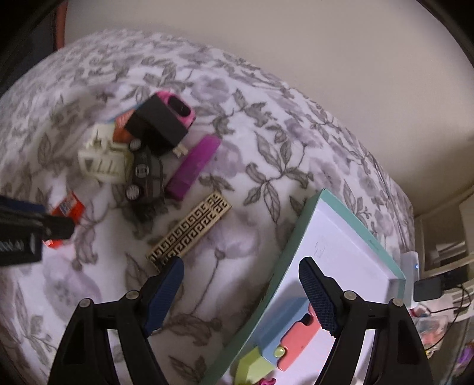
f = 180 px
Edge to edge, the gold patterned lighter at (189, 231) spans 2.0 cm.
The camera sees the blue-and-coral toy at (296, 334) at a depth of 11.8 cm.
